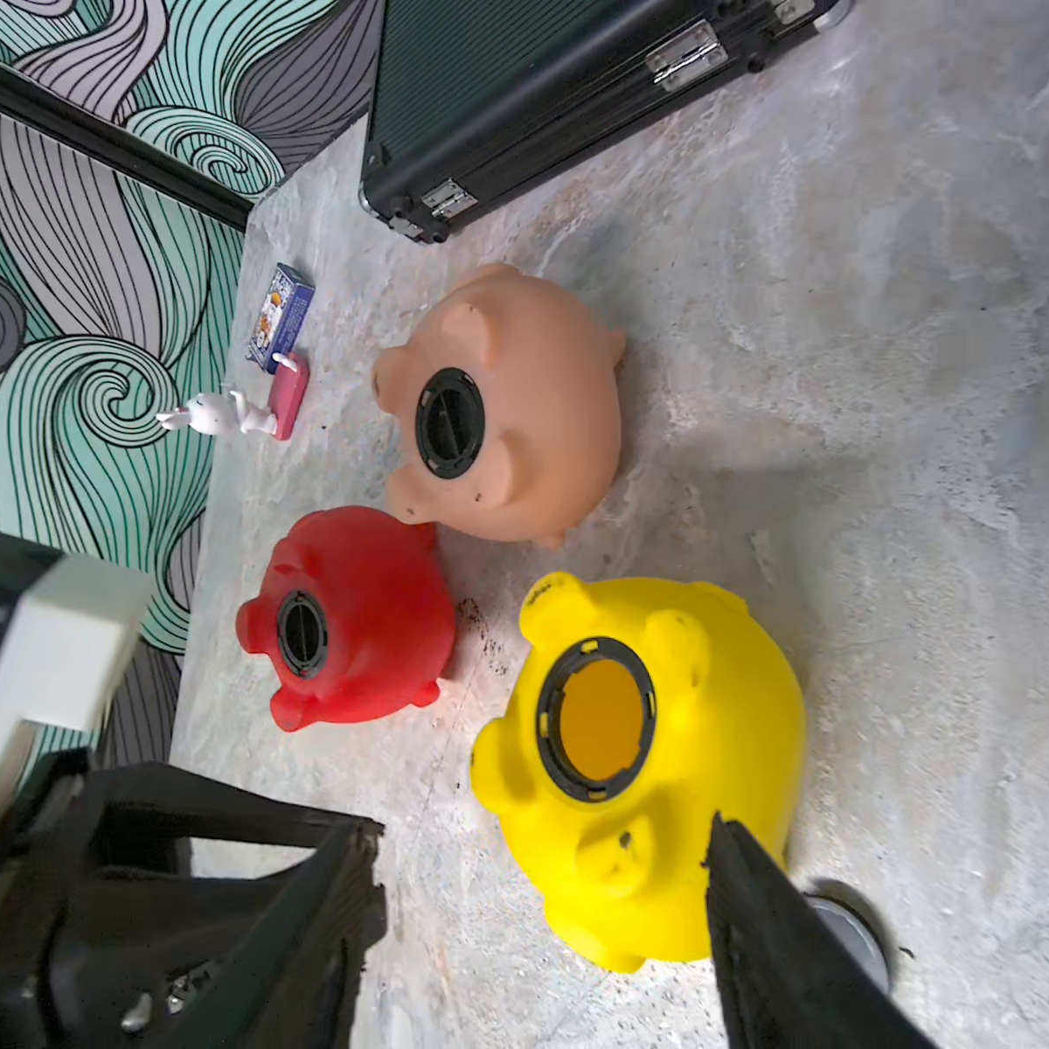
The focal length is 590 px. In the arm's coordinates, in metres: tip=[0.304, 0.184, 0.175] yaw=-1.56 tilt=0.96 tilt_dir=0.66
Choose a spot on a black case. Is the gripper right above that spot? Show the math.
Black case: at (510, 85)
Where the gripper would land: (760, 778)
Gap right in the image ≈ -0.101 m
Gap up in the image ≈ 0.306 m
Image right, in the arm's axes = (cos(yaw), sin(yaw)) = (cos(-1.56), sin(-1.56)) = (0.011, -1.000)
Image up, in the arm's axes = (-sin(yaw), cos(yaw)) = (1.000, 0.011)
Move = gap right × image right + gap up × image up = -0.101 × (0.011, -1.000) + 0.306 × (1.000, 0.011) = (0.305, 0.104) m
Goal = tip + move = (0.304, 0.184) + (0.305, 0.104) = (0.609, 0.288) m
Length of the move = √(0.305² + 0.104²) = 0.322 m
Lined up (within 0.02 m)? 0.322 ≥ 0.02, so no
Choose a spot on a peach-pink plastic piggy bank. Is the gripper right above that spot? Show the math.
Peach-pink plastic piggy bank: at (498, 387)
Where the gripper would land: (760, 778)
Gap right in the image ≈ -0.080 m
Gap up in the image ≈ 0.129 m
Image right, in the arm's axes = (cos(yaw), sin(yaw)) = (cos(-1.56), sin(-1.56)) = (0.011, -1.000)
Image up, in the arm's axes = (-sin(yaw), cos(yaw)) = (1.000, 0.011)
Move = gap right × image right + gap up × image up = -0.080 × (0.011, -1.000) + 0.129 × (1.000, 0.011) = (0.128, 0.081) m
Goal = tip + move = (0.304, 0.184) + (0.128, 0.081) = (0.432, 0.265) m
Length of the move = √(0.128² + 0.081²) = 0.151 m
Lined up (within 0.02 m)? 0.151 ≥ 0.02, so no
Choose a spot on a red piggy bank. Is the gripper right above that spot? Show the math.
Red piggy bank: at (346, 617)
Where the gripper would land: (760, 778)
Gap right in the image ≈ -0.195 m
Gap up in the image ≈ 0.053 m
Image right, in the arm's axes = (cos(yaw), sin(yaw)) = (cos(-1.56), sin(-1.56)) = (0.011, -1.000)
Image up, in the arm's axes = (-sin(yaw), cos(yaw)) = (1.000, 0.011)
Move = gap right × image right + gap up × image up = -0.195 × (0.011, -1.000) + 0.053 × (1.000, 0.011) = (0.051, 0.196) m
Goal = tip + move = (0.304, 0.184) + (0.051, 0.196) = (0.355, 0.380) m
Length of the move = √(0.051² + 0.196²) = 0.203 m
Lined up (within 0.02 m)? 0.203 ≥ 0.02, so no
